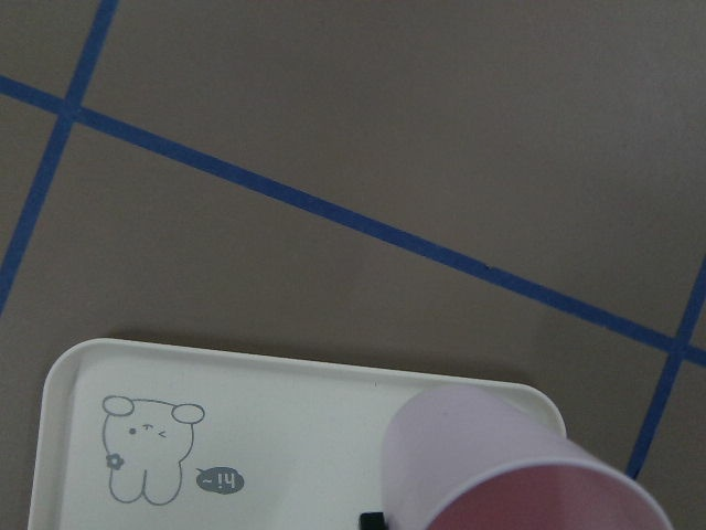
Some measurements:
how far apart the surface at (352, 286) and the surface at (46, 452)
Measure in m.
Just about 0.201 metres.

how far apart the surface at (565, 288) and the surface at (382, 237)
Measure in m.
Just about 0.118 metres.

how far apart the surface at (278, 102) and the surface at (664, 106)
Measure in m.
Just about 0.240 metres.

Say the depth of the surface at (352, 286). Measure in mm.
Maybe 312 millimetres.

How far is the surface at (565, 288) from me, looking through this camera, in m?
Close to 0.319 metres.

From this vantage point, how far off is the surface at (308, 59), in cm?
Depth: 30.9 centimetres.

